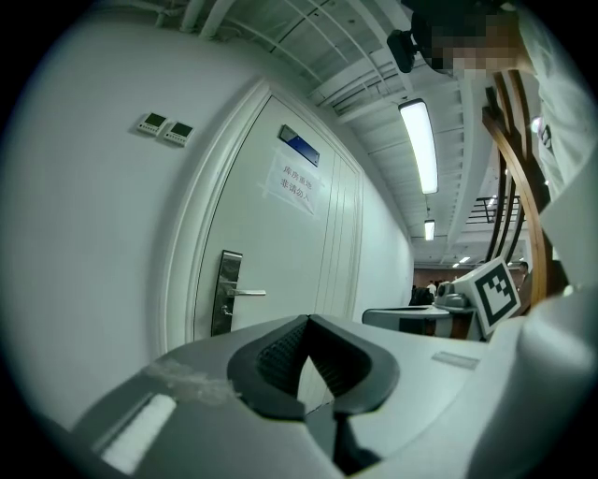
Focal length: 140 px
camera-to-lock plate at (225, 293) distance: 43 centimetres
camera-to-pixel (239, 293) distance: 47 centimetres
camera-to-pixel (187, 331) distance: 33 centimetres
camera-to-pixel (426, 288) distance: 204 centimetres
